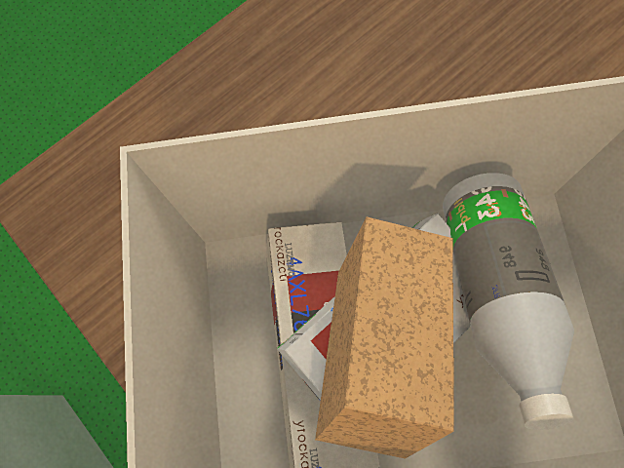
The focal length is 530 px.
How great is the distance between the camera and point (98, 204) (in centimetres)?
57.9

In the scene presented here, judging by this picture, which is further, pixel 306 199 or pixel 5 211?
pixel 5 211

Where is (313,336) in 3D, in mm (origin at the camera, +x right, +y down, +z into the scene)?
(1, 77, 395)

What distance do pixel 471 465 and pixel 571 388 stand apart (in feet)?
0.395

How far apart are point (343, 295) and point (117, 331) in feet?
0.937

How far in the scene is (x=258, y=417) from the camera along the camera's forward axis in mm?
503

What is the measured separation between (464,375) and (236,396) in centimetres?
22.0

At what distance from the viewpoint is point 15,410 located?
1.012 metres

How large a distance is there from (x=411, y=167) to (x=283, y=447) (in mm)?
284

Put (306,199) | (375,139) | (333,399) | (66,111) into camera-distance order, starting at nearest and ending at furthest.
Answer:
(333,399)
(375,139)
(306,199)
(66,111)

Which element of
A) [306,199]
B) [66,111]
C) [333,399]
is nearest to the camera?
[333,399]

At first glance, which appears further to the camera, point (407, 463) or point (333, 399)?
point (407, 463)

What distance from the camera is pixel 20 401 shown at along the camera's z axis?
1057 millimetres

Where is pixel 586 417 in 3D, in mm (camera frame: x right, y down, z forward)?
(255, 171, 489)

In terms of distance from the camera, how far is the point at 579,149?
1.470ft

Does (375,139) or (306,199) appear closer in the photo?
(375,139)

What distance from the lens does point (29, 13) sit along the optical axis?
1569 mm

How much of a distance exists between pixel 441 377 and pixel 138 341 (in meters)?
0.182

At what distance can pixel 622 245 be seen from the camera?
444 mm

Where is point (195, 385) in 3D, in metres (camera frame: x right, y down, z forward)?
(-0.097, 0.127, 0.440)

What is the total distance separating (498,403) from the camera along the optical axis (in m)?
0.497

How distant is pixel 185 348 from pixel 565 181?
1.289ft

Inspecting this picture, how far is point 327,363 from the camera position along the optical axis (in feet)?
1.195
